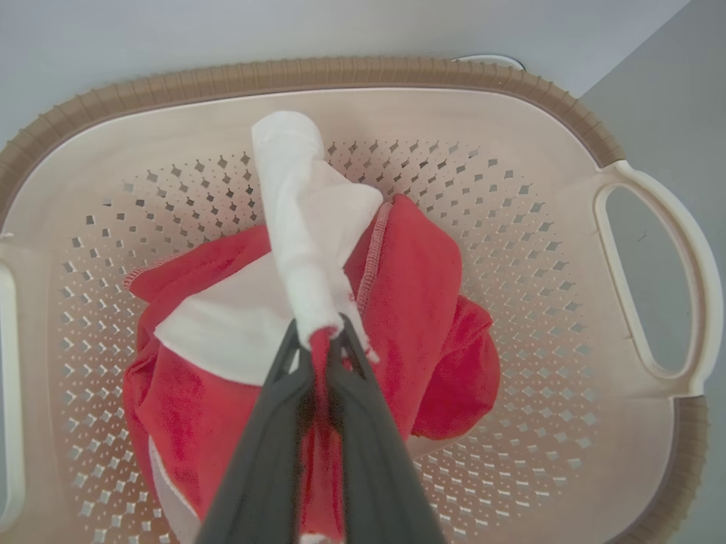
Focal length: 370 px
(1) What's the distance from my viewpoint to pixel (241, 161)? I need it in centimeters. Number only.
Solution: 22.0
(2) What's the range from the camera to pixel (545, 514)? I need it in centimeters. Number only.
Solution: 18.2
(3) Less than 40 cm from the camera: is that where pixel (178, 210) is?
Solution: yep
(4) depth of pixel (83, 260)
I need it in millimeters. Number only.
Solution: 173
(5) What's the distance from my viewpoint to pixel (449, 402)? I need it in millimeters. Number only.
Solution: 243
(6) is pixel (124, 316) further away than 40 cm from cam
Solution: nope
